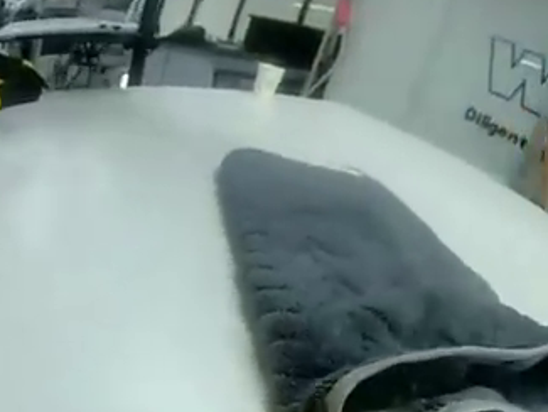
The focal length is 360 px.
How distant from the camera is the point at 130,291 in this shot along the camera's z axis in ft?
0.614

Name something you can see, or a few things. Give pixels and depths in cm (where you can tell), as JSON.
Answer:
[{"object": "white table", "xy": [100, 296], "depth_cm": 17.7}, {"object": "grey towel", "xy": [385, 304]}]

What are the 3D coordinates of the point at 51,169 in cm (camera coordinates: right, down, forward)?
(-21.2, -4.2, 29.1)

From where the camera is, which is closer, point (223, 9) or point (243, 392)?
point (243, 392)

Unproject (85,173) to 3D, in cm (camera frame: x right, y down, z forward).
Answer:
(-17.7, -3.6, 30.1)

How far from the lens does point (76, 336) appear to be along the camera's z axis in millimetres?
148

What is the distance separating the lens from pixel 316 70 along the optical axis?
2.765 m

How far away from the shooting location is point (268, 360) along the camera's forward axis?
6.49 inches

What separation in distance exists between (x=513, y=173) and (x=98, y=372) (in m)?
2.788

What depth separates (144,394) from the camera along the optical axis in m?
0.132

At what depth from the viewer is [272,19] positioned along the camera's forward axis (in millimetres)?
3315

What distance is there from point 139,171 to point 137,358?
21.9 centimetres

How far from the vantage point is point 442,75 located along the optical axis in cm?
242.1

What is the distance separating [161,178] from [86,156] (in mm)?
94

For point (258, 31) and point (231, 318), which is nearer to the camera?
point (231, 318)

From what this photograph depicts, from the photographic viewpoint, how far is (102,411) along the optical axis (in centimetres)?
11.8

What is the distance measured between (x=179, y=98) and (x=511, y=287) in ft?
2.082

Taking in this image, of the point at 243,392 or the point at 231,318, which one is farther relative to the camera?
the point at 231,318
